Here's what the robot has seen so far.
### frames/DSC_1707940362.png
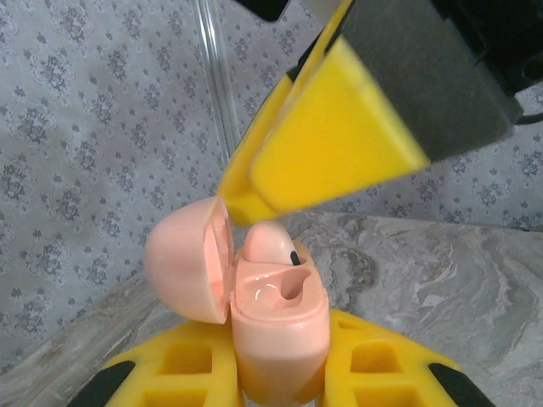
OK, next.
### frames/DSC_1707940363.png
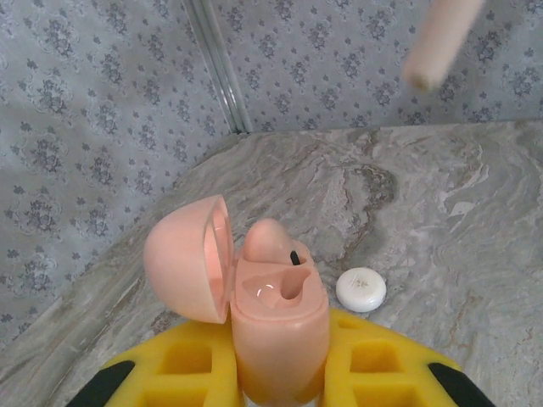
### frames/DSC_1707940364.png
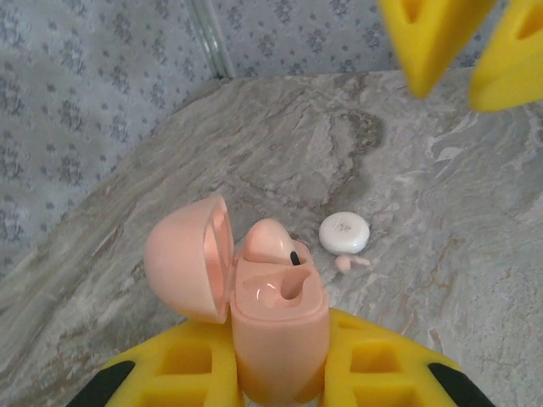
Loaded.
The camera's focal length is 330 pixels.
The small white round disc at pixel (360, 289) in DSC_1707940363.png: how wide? 1.9 inches
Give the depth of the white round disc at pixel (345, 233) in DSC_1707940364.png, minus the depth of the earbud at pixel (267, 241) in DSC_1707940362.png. 9.4 inches
